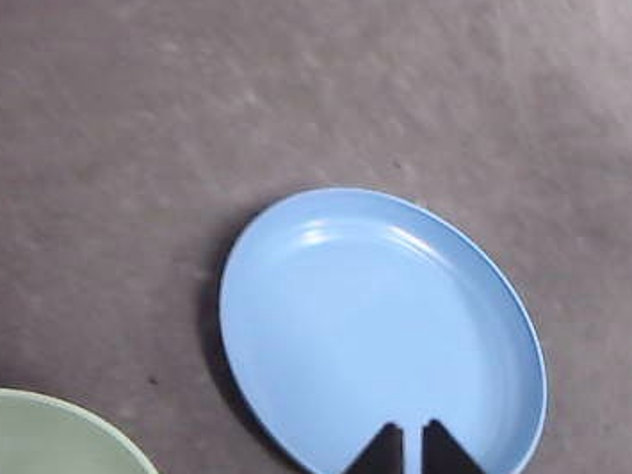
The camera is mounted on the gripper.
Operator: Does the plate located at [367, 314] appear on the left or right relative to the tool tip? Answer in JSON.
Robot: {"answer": "left"}
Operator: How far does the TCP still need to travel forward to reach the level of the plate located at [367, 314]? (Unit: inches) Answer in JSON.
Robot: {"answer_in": 12.7}
